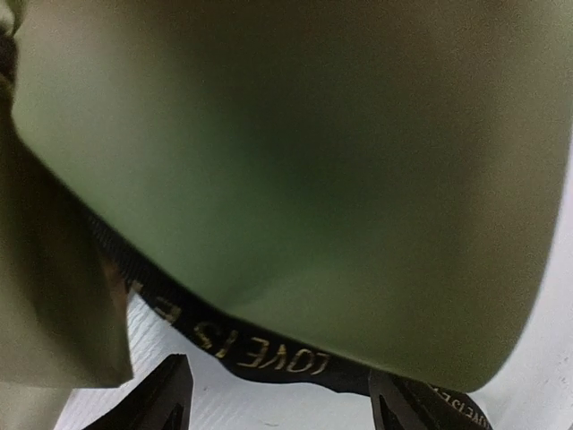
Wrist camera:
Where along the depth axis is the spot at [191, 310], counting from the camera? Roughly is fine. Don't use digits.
Eight centimetres.
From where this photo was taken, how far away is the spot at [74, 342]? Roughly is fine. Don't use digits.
Eight centimetres.
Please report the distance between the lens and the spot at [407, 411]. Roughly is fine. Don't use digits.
Six centimetres.
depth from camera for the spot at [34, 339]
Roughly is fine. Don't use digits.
Seven centimetres.
